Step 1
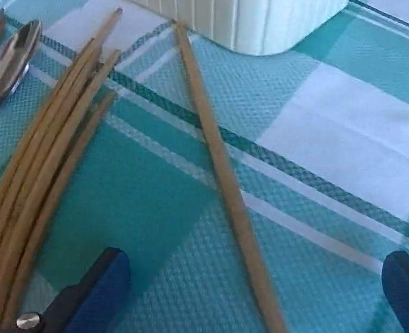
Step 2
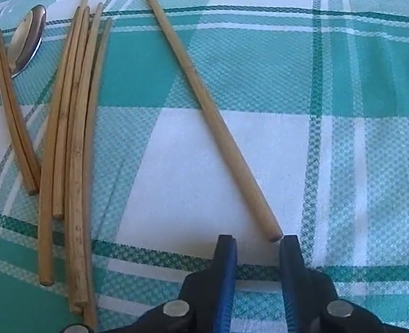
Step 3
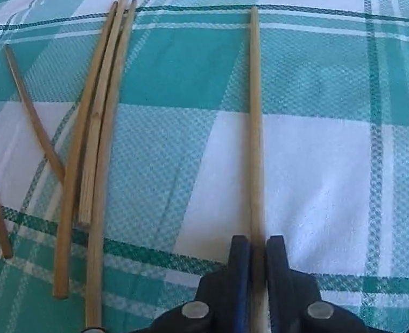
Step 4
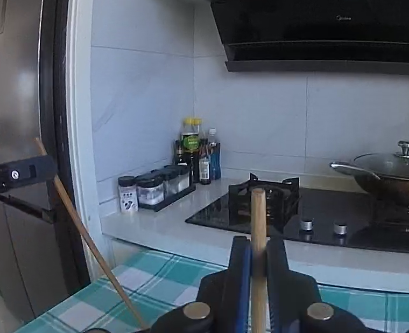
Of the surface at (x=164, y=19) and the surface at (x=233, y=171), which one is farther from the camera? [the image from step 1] the surface at (x=164, y=19)
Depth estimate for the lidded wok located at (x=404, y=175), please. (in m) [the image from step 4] 0.706 m
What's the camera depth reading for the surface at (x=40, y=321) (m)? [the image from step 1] 0.073 m
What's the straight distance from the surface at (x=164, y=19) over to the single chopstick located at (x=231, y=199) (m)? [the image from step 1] 0.132 m
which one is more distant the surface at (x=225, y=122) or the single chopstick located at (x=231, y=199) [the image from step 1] the surface at (x=225, y=122)
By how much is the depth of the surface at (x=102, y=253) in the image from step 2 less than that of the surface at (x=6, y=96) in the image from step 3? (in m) 0.087 m
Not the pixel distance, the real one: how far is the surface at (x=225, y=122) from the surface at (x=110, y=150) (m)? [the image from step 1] 0.054 m
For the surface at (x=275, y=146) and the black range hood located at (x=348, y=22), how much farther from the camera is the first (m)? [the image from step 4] 0.377 m
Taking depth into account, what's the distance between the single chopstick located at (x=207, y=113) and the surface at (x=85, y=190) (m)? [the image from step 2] 0.071 m
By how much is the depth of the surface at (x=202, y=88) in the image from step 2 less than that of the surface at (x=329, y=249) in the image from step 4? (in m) 0.542 m
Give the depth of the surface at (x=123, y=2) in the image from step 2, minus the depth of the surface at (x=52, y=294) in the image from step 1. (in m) 0.136 m
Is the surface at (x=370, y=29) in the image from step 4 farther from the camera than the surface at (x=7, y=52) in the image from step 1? yep
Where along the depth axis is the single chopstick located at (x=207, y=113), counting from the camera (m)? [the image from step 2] 0.165 m
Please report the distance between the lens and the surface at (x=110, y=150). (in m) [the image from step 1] 0.145 m
